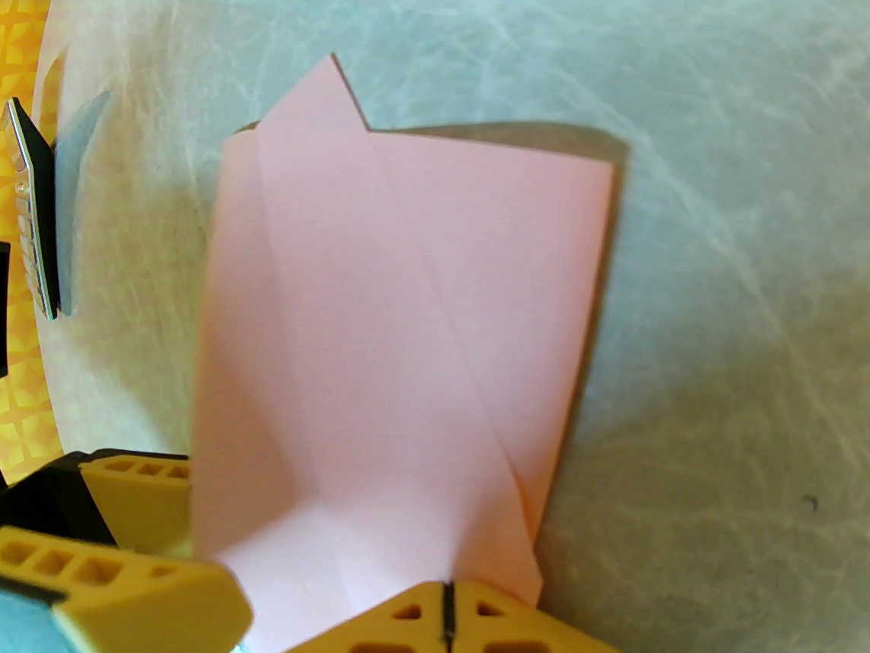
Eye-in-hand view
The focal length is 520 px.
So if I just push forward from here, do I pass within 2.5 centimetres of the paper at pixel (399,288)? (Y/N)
N

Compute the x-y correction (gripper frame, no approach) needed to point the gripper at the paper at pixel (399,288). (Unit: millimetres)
It's 9 millimetres left and 53 millimetres up.

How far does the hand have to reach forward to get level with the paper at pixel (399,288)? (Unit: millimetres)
Roughly 19 millimetres ahead of the tips.

